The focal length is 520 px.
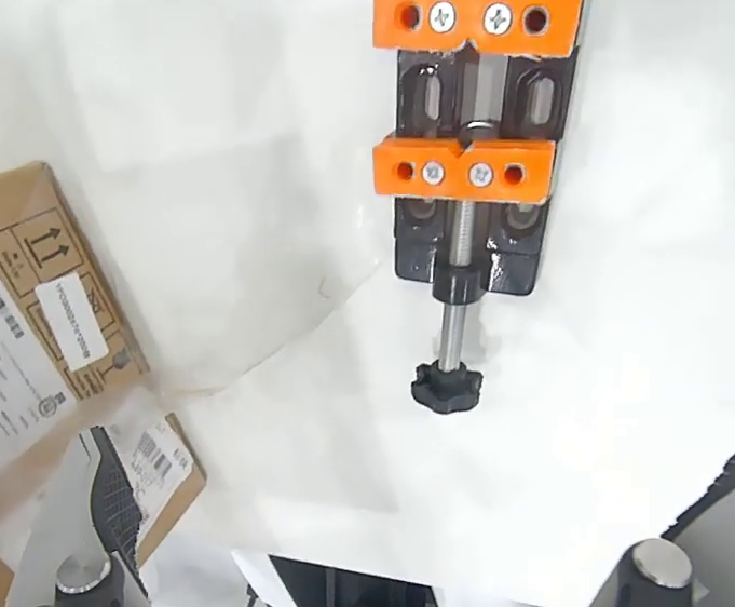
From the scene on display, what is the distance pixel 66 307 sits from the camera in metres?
0.298

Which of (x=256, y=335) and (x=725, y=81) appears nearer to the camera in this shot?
(x=725, y=81)

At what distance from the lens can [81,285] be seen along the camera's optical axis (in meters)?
0.309

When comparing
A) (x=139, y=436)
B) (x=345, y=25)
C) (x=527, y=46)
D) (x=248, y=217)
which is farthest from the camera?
(x=139, y=436)

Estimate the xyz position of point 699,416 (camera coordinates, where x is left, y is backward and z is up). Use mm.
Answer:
(-154, -236, -54)

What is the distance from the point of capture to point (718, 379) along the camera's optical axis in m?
0.226

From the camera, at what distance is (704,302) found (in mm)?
213

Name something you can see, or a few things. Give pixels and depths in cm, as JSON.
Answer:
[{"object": "orange-and-black vise", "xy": [475, 153], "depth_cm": 16.9}]

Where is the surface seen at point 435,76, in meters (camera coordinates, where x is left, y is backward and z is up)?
(-0.023, -0.184, 0.074)

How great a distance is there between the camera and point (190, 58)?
0.239 m

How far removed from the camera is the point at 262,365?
315 millimetres

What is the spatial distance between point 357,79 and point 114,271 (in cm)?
19.2

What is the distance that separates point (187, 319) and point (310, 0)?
187mm

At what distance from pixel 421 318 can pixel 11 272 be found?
213mm

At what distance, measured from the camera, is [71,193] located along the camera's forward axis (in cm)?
30.1

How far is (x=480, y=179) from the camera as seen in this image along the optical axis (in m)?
0.172

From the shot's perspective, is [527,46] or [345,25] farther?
[345,25]

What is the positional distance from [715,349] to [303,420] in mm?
224
